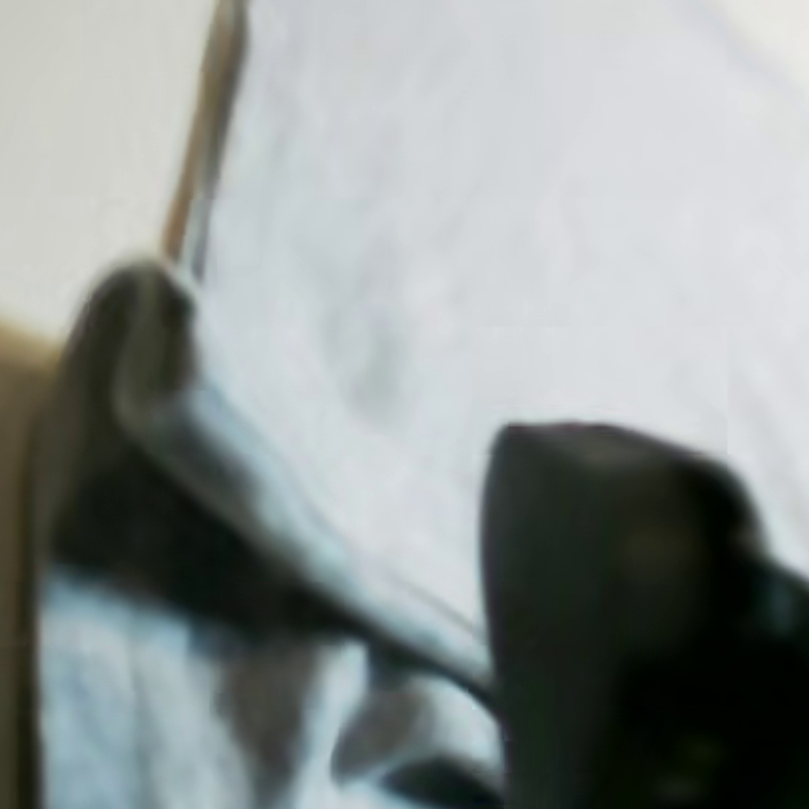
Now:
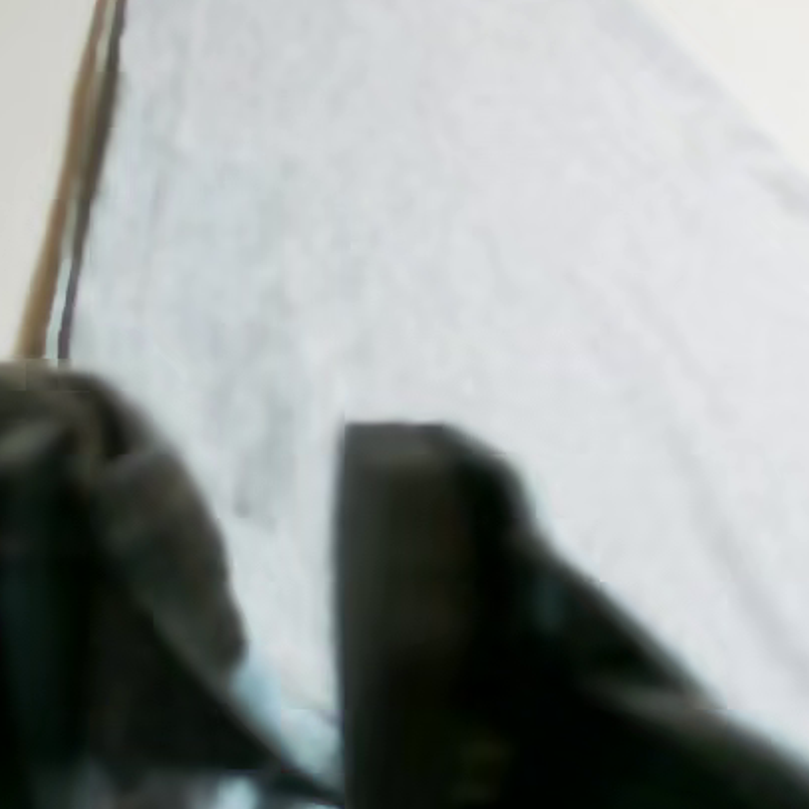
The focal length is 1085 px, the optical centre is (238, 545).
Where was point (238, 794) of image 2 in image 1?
[354, 654]
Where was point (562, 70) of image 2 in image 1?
[647, 58]
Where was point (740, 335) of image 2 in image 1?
out of view
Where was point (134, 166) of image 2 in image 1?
[258, 114]
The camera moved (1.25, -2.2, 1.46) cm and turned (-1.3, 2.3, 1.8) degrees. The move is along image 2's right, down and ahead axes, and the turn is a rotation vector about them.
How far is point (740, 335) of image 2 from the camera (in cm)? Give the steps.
Same point in image 1: out of view, so can't triangulate
Depth by eye ≈ 33.7 cm
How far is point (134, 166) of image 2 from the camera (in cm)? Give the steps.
Same point in image 1: (258, 114)
Lens distortion: small
With the camera's turn undone = (258, 114) rotated by (1.3, -2.3, -1.8) degrees = (200, 85)
Disparity in y = 85 − 166 = -81 px
Pixels from centre = 85 − 545 = -460 px
Depth = (focal length × move down − pixels from centre × move ahead) / disparity = (1085 × (-2.2) − (-460) × 1.46) / (-81) = (-2387 − (-671.6)) / (-81) = -1715.4 / (-81) = 21.2 cm
